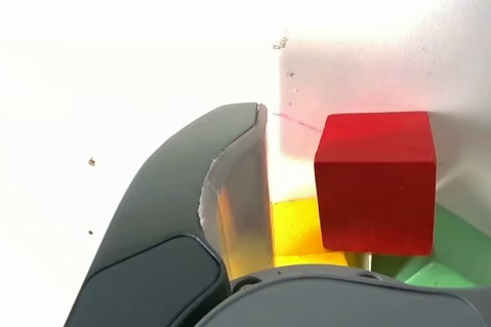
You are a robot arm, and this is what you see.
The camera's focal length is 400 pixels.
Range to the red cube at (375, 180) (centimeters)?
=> 13.4 centimeters
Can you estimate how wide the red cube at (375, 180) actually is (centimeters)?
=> 3.9 centimeters
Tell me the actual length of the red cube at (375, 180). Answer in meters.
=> 0.055 meters
